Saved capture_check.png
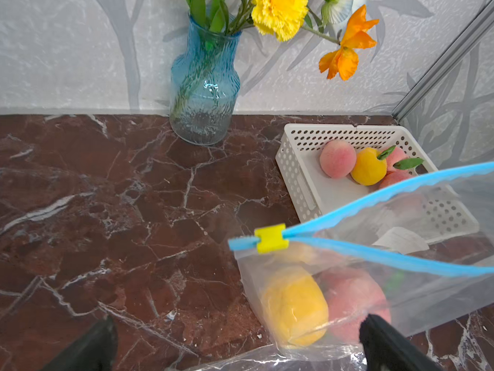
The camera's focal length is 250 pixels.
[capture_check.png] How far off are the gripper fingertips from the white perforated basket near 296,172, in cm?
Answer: About 38 cm straight-line.
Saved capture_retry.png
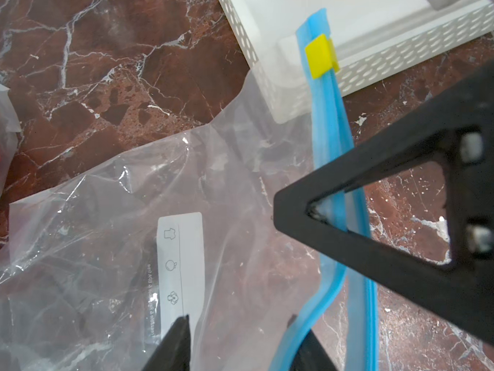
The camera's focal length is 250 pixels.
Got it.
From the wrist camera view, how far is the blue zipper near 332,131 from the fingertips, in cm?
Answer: Around 8 cm to the blue zipper near 332,131.
